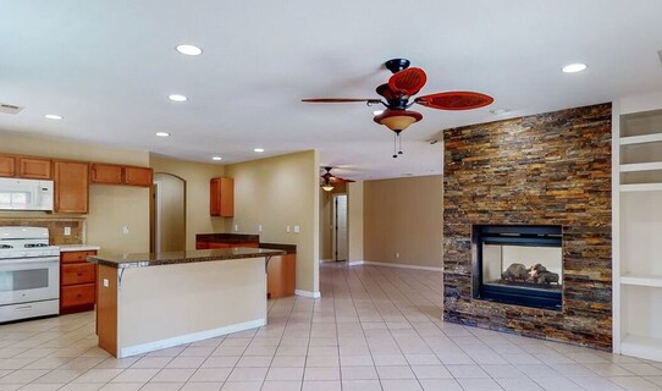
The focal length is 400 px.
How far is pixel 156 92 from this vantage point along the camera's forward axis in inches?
145

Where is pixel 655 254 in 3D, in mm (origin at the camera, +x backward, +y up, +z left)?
(-4040, -592, -3217)

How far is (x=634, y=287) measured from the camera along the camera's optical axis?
13.5ft

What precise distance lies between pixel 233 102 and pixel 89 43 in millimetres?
1449

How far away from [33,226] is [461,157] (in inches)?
231

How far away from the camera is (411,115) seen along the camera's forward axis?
2.93 metres

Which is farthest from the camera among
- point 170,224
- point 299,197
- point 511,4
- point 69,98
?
point 170,224

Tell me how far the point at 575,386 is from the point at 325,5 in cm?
330

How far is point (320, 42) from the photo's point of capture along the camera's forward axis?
267cm

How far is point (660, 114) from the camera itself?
405 cm

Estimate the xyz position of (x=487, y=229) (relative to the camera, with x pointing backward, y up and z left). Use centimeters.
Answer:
(-491, -41, -190)

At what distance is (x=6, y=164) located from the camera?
5.15m

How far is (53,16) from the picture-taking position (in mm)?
2331

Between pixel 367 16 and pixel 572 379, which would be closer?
pixel 367 16

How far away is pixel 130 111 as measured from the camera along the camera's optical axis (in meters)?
4.31

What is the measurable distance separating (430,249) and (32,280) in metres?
8.16

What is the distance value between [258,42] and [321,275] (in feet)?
23.4

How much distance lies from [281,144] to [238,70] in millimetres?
2993

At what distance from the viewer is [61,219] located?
5.78m

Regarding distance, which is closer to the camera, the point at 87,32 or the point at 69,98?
the point at 87,32

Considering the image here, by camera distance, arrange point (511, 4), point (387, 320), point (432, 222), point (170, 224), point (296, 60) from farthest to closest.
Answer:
point (432, 222) → point (170, 224) → point (387, 320) → point (296, 60) → point (511, 4)

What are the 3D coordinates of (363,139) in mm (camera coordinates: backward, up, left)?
(-5801, 793, -460)

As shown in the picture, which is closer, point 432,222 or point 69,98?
point 69,98
